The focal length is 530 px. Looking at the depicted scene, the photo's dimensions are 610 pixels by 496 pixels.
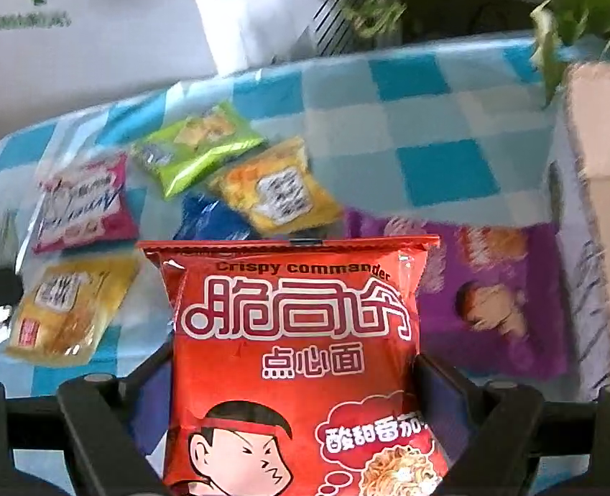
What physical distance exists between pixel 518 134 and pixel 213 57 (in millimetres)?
242

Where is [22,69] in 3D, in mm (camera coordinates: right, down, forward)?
(-320, -198, 519)

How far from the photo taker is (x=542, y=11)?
0.960ft

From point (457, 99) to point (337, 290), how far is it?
0.928ft

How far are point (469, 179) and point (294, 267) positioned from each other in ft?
0.703

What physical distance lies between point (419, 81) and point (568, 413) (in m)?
0.345

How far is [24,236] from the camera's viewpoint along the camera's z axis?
1.110 feet

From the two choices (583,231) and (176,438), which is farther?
(583,231)

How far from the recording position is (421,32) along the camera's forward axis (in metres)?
0.727

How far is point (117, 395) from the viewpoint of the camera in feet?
0.328

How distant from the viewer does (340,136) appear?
0.355 meters

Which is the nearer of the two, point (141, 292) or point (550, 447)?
point (550, 447)

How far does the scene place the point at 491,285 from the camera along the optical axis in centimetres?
22.9

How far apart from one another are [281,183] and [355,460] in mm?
216

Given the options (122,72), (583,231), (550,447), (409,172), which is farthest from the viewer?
(122,72)

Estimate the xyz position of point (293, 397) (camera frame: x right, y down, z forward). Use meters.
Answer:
(-0.003, 0.034, 0.119)

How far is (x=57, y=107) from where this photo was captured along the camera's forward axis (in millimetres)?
558

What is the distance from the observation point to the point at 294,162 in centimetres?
31.8

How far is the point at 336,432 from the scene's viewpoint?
0.117 metres

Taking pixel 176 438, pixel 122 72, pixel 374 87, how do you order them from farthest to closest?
1. pixel 122 72
2. pixel 374 87
3. pixel 176 438

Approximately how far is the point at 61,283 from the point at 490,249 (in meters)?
0.242

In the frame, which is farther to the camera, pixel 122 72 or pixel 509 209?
pixel 122 72

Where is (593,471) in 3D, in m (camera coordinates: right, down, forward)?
(0.038, 0.030, 0.059)
